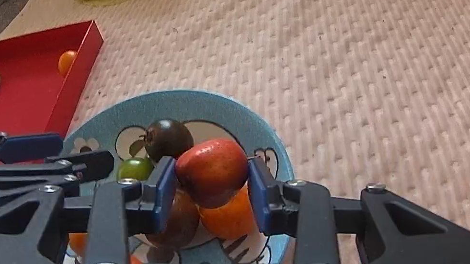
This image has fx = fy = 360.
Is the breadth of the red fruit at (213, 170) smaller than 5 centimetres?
yep
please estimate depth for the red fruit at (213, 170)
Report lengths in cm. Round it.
Close to 13 centimetres.
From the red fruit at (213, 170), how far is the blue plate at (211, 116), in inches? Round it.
6 inches
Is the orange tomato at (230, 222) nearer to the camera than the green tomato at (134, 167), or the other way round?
The orange tomato is closest.
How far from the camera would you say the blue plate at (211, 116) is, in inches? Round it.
Maybe 11 inches.
